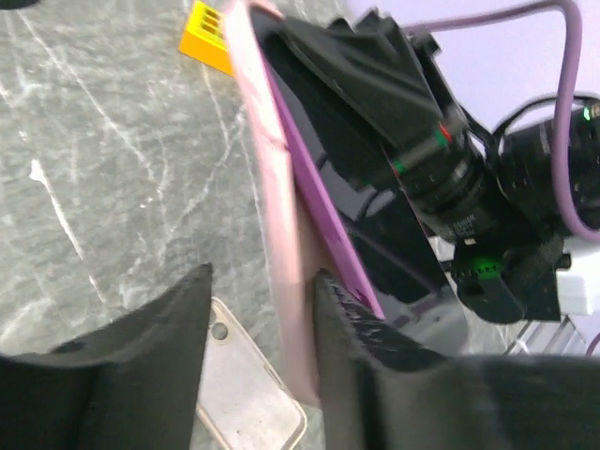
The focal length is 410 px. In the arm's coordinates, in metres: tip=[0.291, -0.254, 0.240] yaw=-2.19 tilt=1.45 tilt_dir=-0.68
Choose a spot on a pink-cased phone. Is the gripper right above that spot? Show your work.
Pink-cased phone: at (300, 258)
Where the gripper would land: (261, 275)
Gap right in the image: about -0.005 m (measured parallel to the ground, though from here the point appears right of the landing spot)
Gap up in the image: about -0.010 m (measured parallel to the ground, though from here the point appears above the landing spot)
Image right, in the arm's axes = (cos(yaw), sin(yaw)) = (cos(-2.19), sin(-2.19)) = (-0.580, -0.814)
Image up, in the arm's axes = (-sin(yaw), cos(yaw)) = (0.814, -0.580)
Move = gap right * image right + gap up * image up = -0.005 * (-0.580, -0.814) + (-0.010) * (0.814, -0.580) = (-0.005, 0.010) m
New position = tip + move = (0.291, -0.254) + (-0.005, 0.010) = (0.286, -0.244) m
Length of the move = sqrt((-0.005)^2 + 0.010^2) = 0.011 m
Lined up (within 0.02 m)? 0.011 < 0.02, so yes
